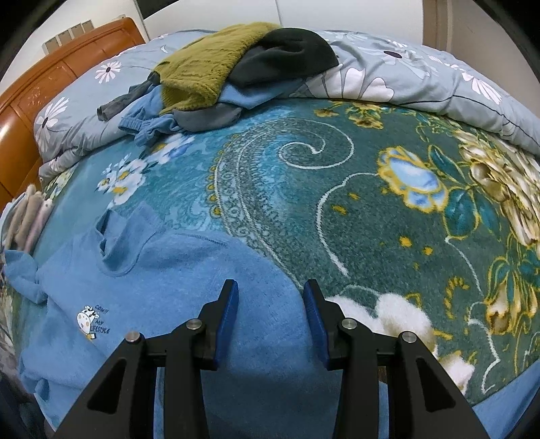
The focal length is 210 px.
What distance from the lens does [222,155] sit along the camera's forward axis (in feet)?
0.707

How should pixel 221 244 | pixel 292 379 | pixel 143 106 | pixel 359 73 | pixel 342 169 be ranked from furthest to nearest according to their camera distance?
pixel 143 106 > pixel 359 73 > pixel 342 169 > pixel 221 244 > pixel 292 379

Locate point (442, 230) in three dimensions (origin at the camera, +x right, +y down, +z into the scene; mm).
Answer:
(135, -2, 120)

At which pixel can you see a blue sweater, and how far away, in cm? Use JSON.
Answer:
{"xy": [152, 287], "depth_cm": 14.2}

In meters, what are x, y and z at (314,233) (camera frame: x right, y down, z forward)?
(0.031, 0.001, 0.144)

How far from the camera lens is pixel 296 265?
5.31 inches

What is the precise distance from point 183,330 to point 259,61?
0.294m

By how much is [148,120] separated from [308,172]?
312 mm

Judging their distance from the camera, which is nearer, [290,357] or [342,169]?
[290,357]

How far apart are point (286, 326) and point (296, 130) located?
199 millimetres

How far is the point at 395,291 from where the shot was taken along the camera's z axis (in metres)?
0.109

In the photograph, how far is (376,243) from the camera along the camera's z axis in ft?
0.425

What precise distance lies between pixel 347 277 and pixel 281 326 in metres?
0.051

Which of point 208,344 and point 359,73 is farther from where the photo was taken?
point 359,73

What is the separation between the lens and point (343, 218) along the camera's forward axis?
0.146m

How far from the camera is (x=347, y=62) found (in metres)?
0.219

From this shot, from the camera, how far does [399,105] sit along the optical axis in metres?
0.212

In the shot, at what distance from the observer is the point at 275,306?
11.6 centimetres
